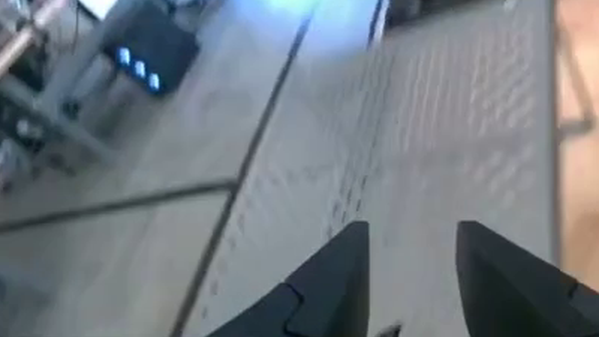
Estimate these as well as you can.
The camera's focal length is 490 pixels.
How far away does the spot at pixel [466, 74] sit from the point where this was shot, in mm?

Looks like 280 millimetres.

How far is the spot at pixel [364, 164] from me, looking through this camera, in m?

Estimated at 0.290 metres.

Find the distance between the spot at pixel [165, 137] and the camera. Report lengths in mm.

Maybe 3002 millimetres.

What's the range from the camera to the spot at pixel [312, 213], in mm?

Looks like 295 millimetres.

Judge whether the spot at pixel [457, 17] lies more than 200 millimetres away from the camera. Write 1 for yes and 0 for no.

1

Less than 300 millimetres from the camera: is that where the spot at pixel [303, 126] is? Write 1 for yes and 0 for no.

0

